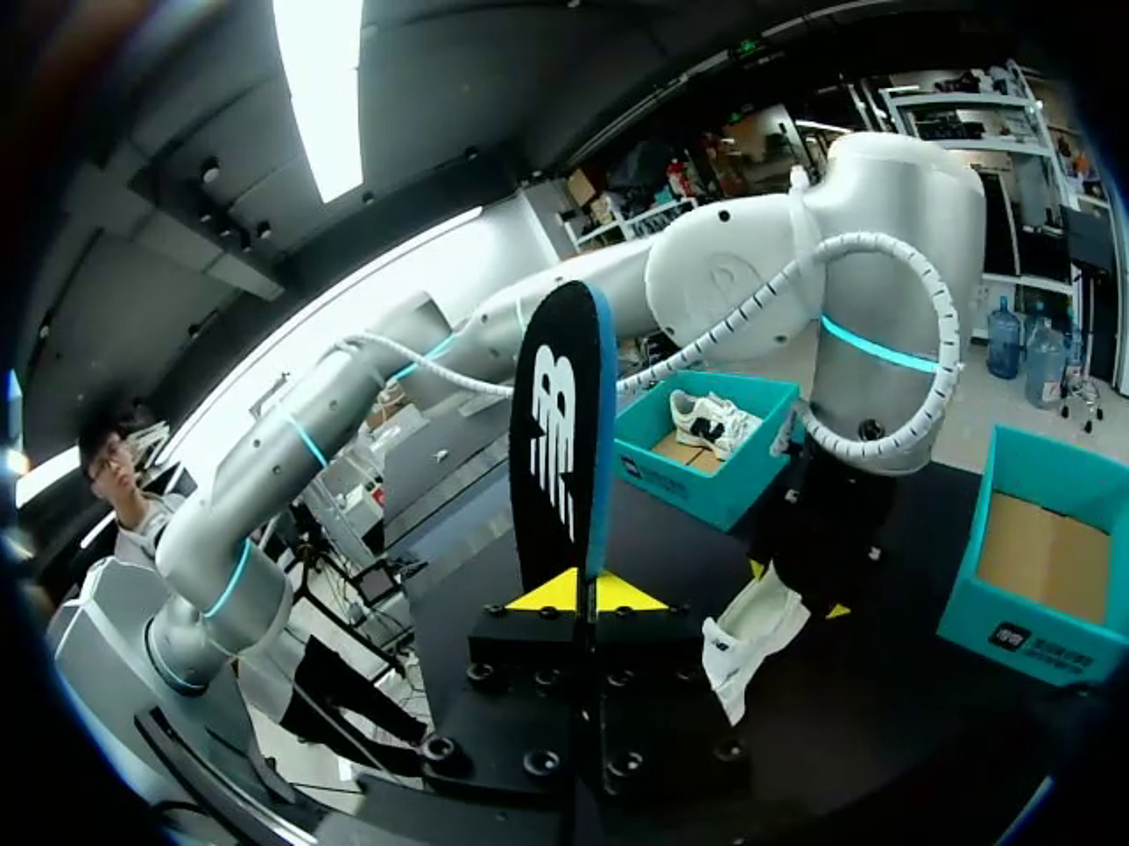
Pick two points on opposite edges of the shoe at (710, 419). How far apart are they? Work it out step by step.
Actual span ≈ 11.9 cm
Endpoints: (700, 445), (720, 398)
Apparent span = √((720 − 700)² + (445 − 398)²) = 51 px
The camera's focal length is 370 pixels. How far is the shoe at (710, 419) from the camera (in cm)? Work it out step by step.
Distance from the camera = focal length × actual span ÷ apparent span = 370 × 11.9 ÷ 51 = 86.3 cm
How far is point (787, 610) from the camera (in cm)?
37.6
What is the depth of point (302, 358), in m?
3.49
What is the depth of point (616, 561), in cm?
69.6
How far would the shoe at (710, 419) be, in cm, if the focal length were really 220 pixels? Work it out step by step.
Distance from the camera = focal length × actual span ÷ apparent span = 220 × 11.9 ÷ 51 = 51.3 cm
